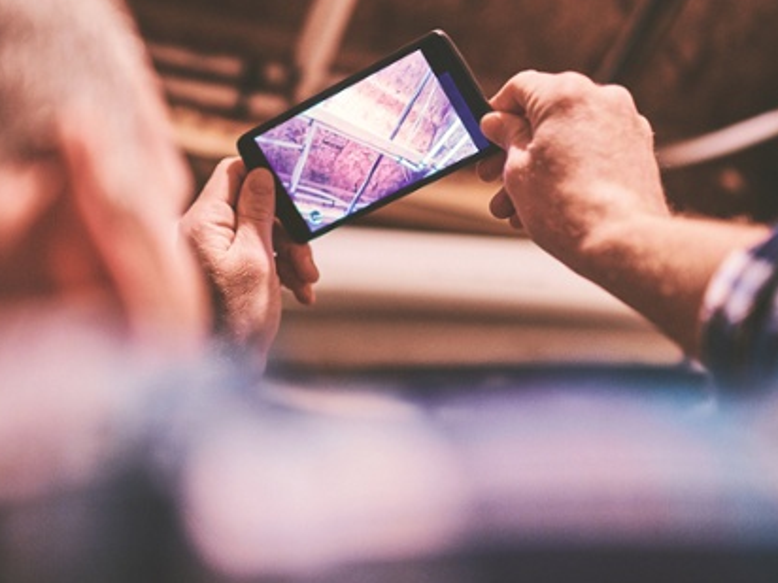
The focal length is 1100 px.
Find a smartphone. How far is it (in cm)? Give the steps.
Location: (372, 136)
Edge pixels: (276, 189), (474, 82)
Size in the image = sqrt((474 - 276)**2 + (189 - 82)**2) = 225 px
Real size ~ 13.2 cm
Distance from the camera = focal length * real size / size in the image = 1100 * 13.2 / 225 = 64.5 cm
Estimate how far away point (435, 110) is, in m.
0.64
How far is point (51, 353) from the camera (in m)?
0.38
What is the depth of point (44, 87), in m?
0.41
